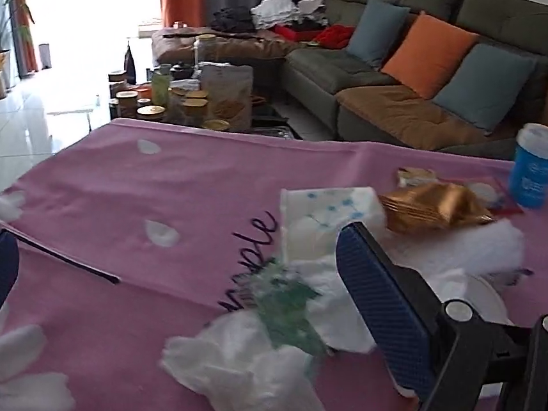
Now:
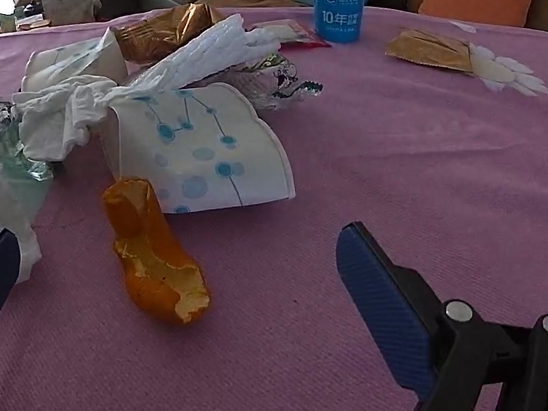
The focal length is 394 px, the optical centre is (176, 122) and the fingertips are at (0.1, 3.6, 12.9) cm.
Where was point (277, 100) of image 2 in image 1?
[505, 289]
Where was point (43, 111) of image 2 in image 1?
[341, 296]
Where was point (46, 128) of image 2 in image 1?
[343, 314]
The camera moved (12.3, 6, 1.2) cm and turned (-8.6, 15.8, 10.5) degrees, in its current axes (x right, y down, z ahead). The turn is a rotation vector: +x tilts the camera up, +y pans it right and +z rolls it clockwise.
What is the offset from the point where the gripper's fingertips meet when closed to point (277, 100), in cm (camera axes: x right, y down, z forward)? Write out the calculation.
Match in image 1: (505, 289)
Lens distortion: too large to triangulate
Depth by eye ≈ 24.6 cm
Right of the camera ≈ 6.5 cm
Down from the camera ≈ -1.4 cm
Offset = (right, down, depth) − fingertips = (6.5, -1.4, 24.6) − (0.1, 3.6, 12.9) = (6.4, -5.0, 11.7) cm
If I closed now, would that point be between the fingertips? no
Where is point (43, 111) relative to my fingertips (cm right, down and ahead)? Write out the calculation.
Match in image 1: (341, 296)
Lens distortion: too large to triangulate
Depth by eye ≈ 21.1 cm
Right of the camera ≈ -7.4 cm
Down from the camera ≈ -0.7 cm
Offset = (right, down, depth) − fingertips = (-7.4, -0.7, 21.1) − (0.1, 3.6, 12.9) = (-7.5, -4.3, 8.2) cm
If I closed now, would that point be between the fingertips? no
